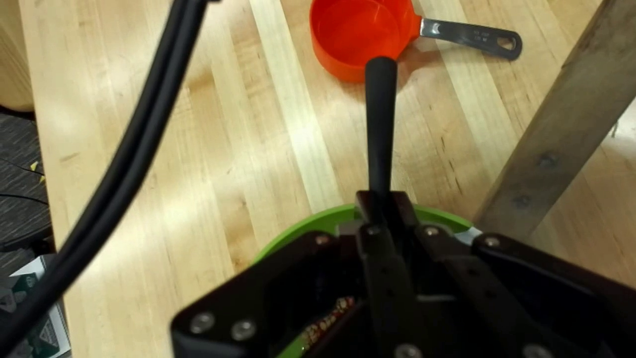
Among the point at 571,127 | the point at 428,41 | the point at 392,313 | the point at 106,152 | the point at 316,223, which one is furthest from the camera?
the point at 106,152

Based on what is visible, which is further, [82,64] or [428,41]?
[82,64]

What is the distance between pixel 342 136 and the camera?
0.289 meters

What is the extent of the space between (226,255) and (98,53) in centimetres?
24.5

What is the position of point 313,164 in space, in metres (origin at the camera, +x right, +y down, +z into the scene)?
(-0.004, -0.011, 0.293)

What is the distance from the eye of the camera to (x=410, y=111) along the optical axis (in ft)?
0.911

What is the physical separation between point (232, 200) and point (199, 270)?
0.220 feet

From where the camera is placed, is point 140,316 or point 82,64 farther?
point 82,64

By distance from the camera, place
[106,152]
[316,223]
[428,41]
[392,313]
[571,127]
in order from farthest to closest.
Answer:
[106,152], [428,41], [316,223], [571,127], [392,313]

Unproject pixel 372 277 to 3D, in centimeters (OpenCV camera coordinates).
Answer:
(1.4, 2.6, 9.5)

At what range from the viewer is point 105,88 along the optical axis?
35.8 centimetres

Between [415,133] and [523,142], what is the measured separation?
0.124 meters

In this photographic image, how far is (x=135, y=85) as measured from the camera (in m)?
0.347

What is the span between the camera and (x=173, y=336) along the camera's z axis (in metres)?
0.079

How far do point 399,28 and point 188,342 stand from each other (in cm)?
26.2

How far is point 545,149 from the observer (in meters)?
0.148

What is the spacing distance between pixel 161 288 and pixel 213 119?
0.156 m

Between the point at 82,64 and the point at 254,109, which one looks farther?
the point at 82,64

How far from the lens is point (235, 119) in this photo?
1.037 ft

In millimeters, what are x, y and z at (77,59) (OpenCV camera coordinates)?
(-245, -121, 372)

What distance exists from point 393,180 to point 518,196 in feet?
0.398

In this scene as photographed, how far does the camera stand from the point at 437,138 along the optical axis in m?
0.270

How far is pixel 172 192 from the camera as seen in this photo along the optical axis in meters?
0.326
